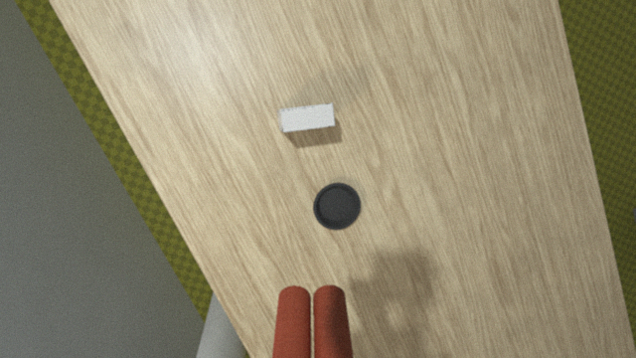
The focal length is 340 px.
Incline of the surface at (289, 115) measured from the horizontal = 0°
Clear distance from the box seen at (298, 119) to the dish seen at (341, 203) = 6.8 cm
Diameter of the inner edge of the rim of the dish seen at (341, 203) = 5.0 cm
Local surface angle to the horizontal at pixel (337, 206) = 0°
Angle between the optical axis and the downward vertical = 14°
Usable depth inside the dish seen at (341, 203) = 0.9 cm
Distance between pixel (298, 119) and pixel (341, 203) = 13.3 cm
